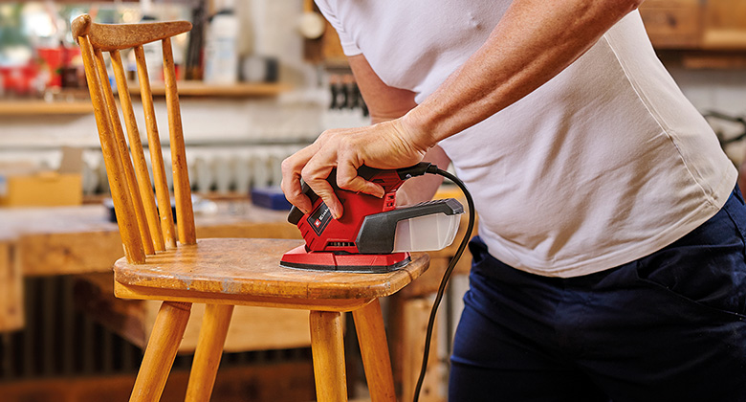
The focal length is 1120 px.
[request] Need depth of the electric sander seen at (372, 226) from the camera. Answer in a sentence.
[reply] In camera coordinates, the electric sander seen at (372, 226) has a depth of 142.6 cm.
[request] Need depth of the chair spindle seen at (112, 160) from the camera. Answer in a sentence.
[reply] In camera coordinates, the chair spindle seen at (112, 160) has a depth of 147.4 cm.
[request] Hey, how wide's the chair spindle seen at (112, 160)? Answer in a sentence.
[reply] Edge to edge, the chair spindle seen at (112, 160) spans 1.8 cm.
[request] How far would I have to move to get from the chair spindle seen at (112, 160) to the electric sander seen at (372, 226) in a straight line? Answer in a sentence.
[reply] The direct distance between the chair spindle seen at (112, 160) and the electric sander seen at (372, 226) works out to 35.8 cm.
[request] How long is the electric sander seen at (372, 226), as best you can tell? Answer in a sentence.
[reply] Based on the photo, the length of the electric sander seen at (372, 226) is estimated at 24.0 cm.
